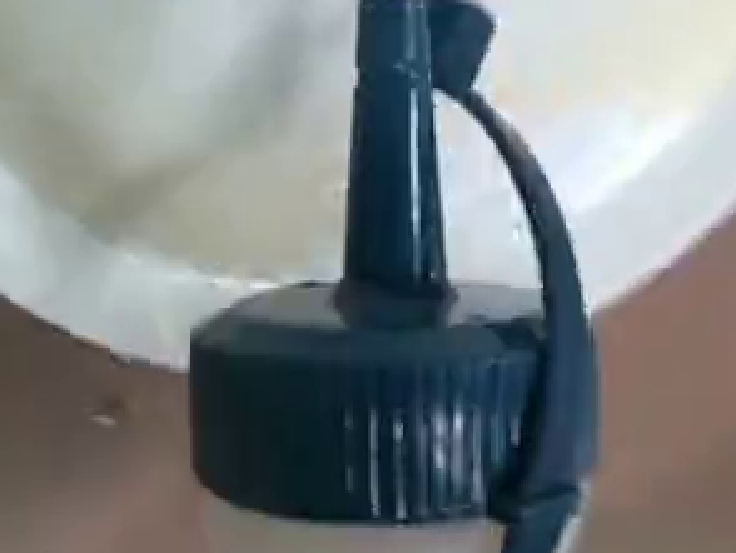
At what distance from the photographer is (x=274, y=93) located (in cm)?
17.3

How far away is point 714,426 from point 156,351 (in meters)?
0.187

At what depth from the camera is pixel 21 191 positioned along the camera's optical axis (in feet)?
0.529

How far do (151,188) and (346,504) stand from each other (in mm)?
93

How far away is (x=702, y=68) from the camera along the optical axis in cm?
19.2

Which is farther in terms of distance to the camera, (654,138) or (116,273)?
(654,138)

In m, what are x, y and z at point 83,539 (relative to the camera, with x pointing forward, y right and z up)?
(0.231, -0.065, -0.061)

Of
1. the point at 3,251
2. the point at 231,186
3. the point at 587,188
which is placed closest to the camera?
the point at 3,251

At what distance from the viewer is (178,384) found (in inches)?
8.38

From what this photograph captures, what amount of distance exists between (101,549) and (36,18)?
133 millimetres

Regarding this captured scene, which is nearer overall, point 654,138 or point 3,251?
point 3,251

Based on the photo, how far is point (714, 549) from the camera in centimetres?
33.8

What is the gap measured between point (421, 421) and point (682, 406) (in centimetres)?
20.3

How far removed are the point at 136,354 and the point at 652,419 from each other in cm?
16.3

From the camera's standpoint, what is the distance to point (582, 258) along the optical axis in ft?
0.658

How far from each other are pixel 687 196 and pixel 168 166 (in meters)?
0.103

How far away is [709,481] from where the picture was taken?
308 mm

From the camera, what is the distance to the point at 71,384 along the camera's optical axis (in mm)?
203

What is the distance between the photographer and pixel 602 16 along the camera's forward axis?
183 millimetres

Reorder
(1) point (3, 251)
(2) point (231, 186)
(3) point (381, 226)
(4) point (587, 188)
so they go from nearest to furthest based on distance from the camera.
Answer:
(3) point (381, 226)
(1) point (3, 251)
(2) point (231, 186)
(4) point (587, 188)

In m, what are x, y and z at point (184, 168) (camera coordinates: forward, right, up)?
(0.175, -0.032, 0.019)

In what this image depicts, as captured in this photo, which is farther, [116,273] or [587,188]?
[587,188]

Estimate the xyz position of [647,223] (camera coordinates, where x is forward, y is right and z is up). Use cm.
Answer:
(19.9, 5.9, 1.1)
